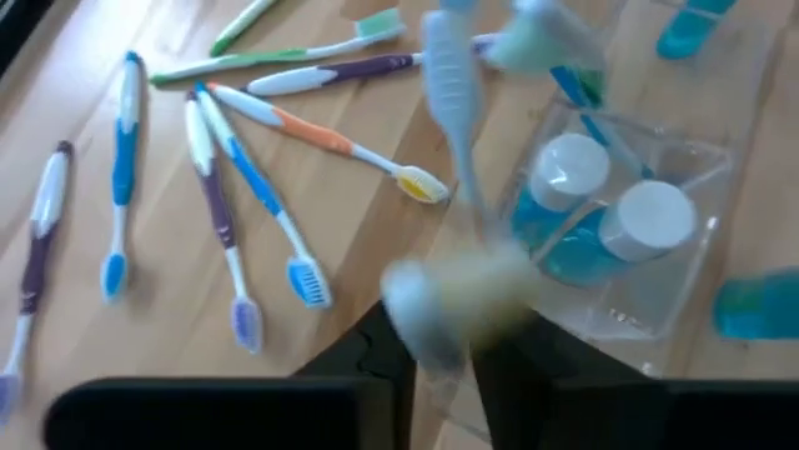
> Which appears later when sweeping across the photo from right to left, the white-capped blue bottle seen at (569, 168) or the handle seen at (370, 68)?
the handle
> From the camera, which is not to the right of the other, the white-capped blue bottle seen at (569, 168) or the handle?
the handle
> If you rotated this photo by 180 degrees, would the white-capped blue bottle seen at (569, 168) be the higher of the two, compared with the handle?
yes
